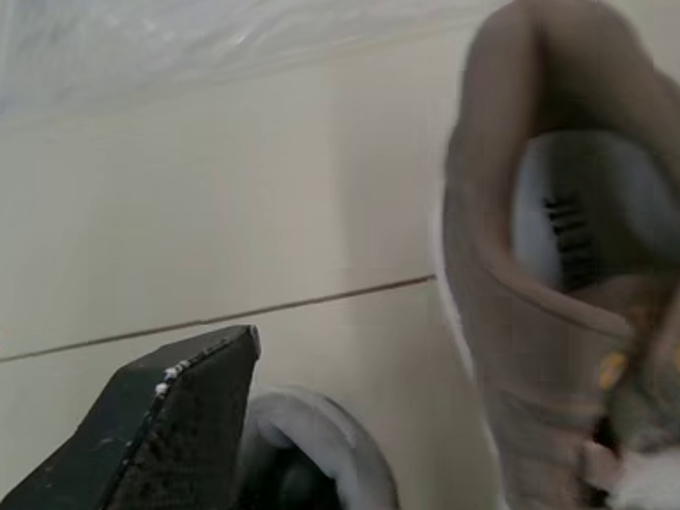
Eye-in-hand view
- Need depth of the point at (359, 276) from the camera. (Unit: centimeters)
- 25 cm
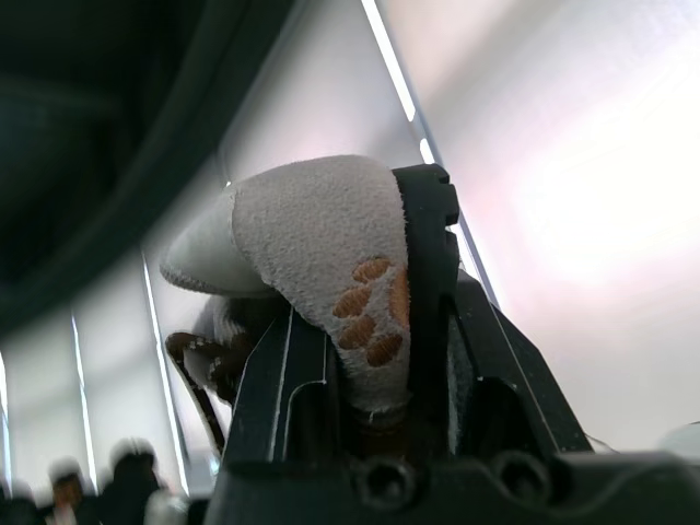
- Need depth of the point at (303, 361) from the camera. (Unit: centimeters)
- 6 cm
